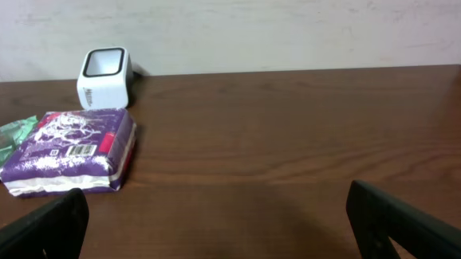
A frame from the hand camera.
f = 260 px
how far forward must the claw go to be level with the mint-green packet at <12, 132>
In m, please. Reply in plain English. -> Along where the gripper points, the separation between its tips and the mint-green packet at <12, 132> is 0.252 meters.
right shift needed to reach the mint-green packet at <12, 132>? (yes/no) -> no
What's the fingertip-to-target distance if the target is the purple packet at <72, 155>, in m? Reply in plain English. -> The straight-line distance between the gripper tips and the purple packet at <72, 155> is 0.256 meters.
